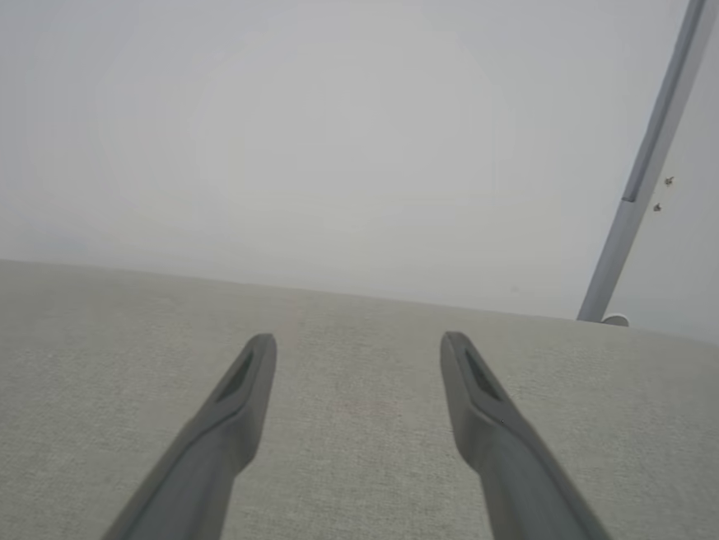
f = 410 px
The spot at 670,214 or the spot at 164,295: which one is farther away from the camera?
spot at 670,214
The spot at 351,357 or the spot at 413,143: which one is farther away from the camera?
spot at 413,143
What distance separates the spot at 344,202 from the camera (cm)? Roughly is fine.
58
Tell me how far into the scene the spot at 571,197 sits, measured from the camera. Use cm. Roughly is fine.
55
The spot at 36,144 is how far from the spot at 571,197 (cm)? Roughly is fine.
77
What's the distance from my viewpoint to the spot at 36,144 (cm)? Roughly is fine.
59
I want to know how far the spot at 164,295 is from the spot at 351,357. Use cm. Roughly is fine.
22
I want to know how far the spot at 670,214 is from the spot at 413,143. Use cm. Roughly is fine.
41
